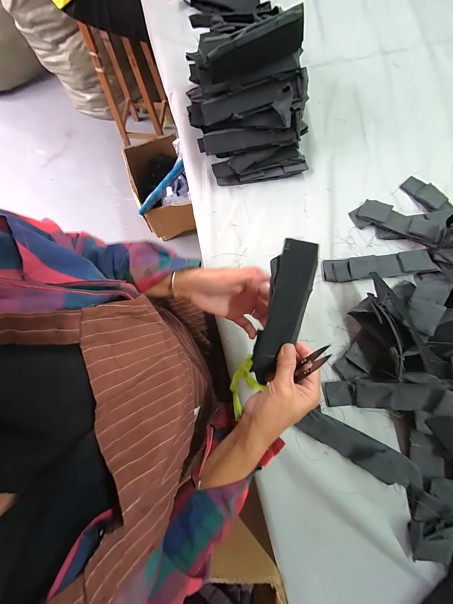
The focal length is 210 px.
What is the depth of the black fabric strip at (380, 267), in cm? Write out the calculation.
Edges: (322, 273), (433, 261)
Physical size ≈ 22.0 cm
Size in the image = √((433 - 322)² + (273 - 261)²) = 112 px
Depth = focal length · physical size / size in the image = 210 · 22.0 / 112 = 41.2 cm
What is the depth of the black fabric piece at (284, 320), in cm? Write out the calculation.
Edges: (295, 239), (266, 384)
Physical size ≈ 17.9 cm
Size in the image = √((295 - 266)² + (384 - 239)²) = 148 px
Depth = focal length · physical size / size in the image = 210 · 17.9 / 148 = 25.4 cm
